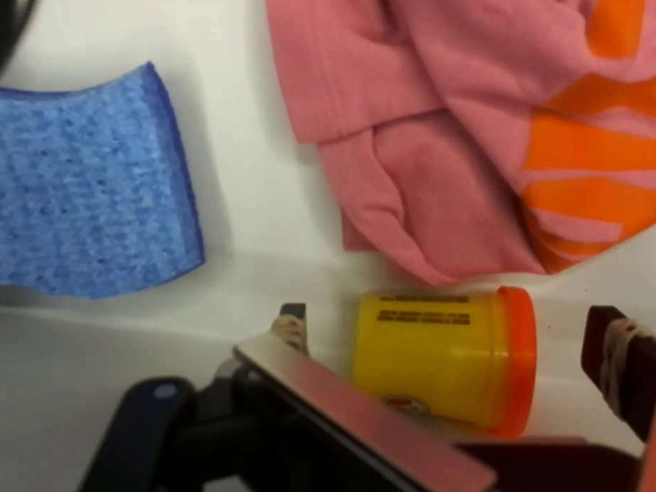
The real-world distance between the blue sponge-like cloth located at 48,183 and the yellow container located at 427,360 is approximately 12.7 cm.
The distance of the surface at 503,108 from the surface at 105,243 is about 12.4 cm.
The depth of the yellow container located at 427,360 minus the depth of the surface at 240,413 comes out to 5.4 cm.
Looking at the surface at 105,243 and the surface at 127,359, the one further back is the surface at 127,359.
